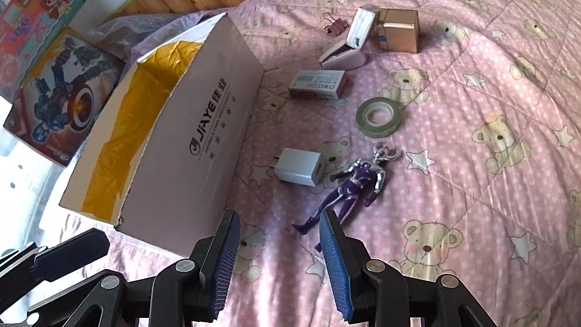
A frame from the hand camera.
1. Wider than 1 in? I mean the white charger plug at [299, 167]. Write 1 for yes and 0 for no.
1
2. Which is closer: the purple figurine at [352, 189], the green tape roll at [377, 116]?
purple figurine
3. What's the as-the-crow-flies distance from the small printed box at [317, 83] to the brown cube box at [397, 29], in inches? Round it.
5
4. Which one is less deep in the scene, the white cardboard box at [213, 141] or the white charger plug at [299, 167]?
white charger plug
